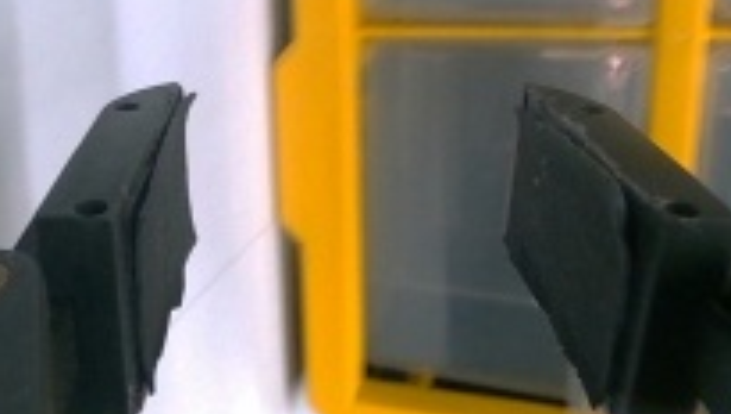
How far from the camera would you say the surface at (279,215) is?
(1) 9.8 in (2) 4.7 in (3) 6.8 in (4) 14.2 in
(1)
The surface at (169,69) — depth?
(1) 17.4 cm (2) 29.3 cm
(1)
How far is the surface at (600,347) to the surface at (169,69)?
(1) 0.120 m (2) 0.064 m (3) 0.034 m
(1)
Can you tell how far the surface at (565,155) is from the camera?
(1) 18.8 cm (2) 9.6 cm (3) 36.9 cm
(2)
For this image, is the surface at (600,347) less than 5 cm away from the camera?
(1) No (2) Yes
(1)
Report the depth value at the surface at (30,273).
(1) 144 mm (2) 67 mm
(2)
